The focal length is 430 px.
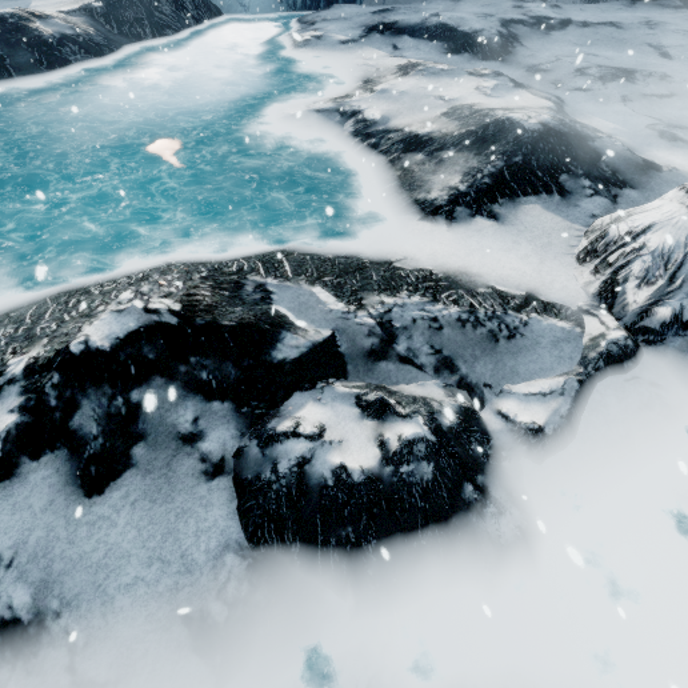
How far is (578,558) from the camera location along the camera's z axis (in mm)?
3371

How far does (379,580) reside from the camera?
311cm

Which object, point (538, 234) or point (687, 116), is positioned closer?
point (538, 234)

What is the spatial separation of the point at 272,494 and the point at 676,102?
13.2 meters

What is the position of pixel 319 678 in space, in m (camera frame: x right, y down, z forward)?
(-0.17, 2.25, 2.76)

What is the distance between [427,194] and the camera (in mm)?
6918

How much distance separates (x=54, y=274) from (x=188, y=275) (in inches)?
110

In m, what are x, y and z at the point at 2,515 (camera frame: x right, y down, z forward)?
(-2.40, 1.21, 2.95)

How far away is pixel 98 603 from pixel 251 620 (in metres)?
1.05

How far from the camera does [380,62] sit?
40.4ft

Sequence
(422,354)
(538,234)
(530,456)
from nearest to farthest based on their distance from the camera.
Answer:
(530,456)
(422,354)
(538,234)

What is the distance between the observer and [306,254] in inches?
226

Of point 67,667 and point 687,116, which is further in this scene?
point 687,116

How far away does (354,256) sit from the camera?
578 centimetres

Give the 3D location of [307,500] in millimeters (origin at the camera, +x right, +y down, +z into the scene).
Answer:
(-277, 1193, 3176)

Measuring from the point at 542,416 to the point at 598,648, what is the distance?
1824 millimetres

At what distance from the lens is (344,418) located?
3.57 meters

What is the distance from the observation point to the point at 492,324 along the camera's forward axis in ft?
15.4

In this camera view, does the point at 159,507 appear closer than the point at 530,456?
Yes

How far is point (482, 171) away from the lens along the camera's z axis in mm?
7005

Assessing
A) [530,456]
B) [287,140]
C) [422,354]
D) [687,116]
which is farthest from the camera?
[687,116]

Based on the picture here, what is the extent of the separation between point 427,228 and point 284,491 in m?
4.62

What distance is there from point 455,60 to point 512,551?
525 inches
